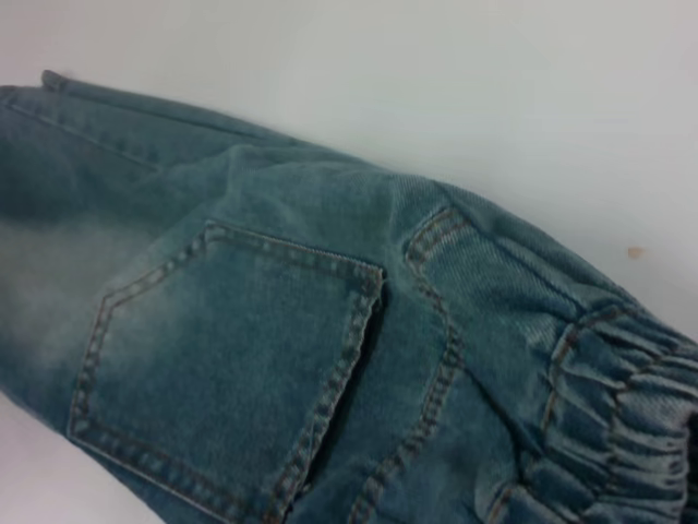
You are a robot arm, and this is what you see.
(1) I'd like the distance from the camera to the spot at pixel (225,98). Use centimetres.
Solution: 38.3
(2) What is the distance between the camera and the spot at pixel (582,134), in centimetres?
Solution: 27.8
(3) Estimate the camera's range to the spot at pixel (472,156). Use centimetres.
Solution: 29.6
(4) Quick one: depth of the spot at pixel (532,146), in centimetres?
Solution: 28.5
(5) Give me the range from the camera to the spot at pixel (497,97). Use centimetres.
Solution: 30.3
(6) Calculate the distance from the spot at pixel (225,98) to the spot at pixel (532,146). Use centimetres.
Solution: 18.6
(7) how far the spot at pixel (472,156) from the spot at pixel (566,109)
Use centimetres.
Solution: 4.3
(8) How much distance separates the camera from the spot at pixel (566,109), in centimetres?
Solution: 28.5
